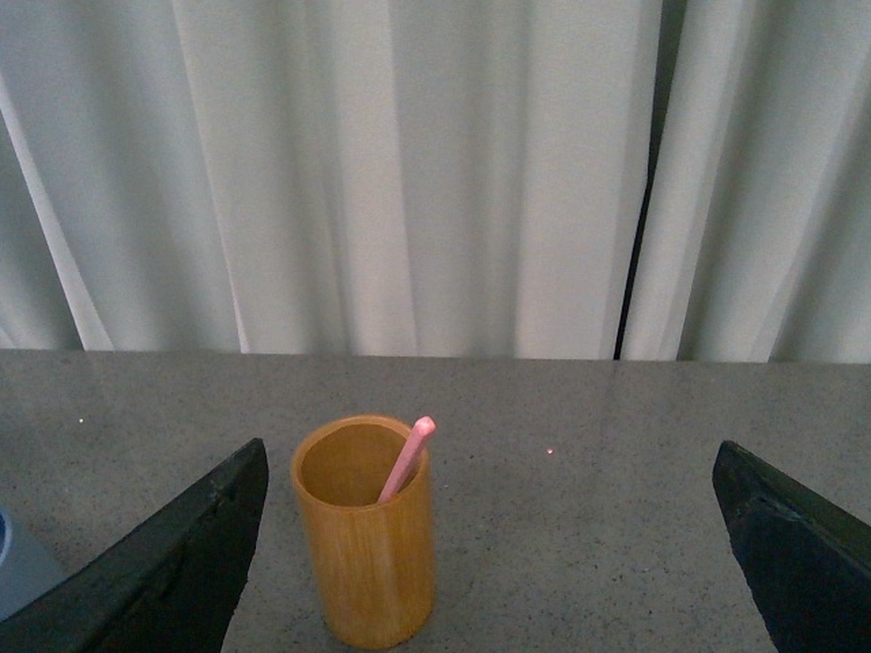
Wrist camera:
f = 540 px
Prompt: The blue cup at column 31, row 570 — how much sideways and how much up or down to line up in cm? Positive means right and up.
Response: -24.1, -20.4

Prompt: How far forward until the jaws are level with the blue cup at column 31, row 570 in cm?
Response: 12.3

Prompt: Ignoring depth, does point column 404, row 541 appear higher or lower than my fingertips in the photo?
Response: lower

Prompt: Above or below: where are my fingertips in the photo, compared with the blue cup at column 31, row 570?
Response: above

